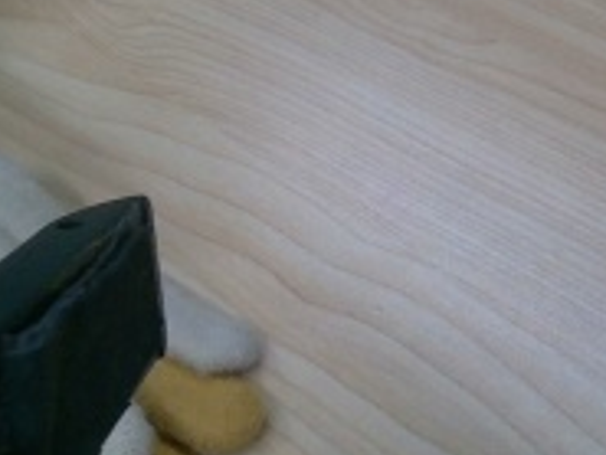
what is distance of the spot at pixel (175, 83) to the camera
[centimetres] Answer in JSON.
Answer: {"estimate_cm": 29.7}
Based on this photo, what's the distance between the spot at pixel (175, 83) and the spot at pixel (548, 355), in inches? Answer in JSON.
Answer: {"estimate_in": 7.2}
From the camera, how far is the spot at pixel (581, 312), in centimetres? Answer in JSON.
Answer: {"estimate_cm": 20.7}
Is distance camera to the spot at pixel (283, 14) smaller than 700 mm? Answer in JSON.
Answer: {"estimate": true}
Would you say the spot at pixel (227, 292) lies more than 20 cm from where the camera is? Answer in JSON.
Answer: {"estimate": true}
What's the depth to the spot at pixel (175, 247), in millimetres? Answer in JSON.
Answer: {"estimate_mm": 253}
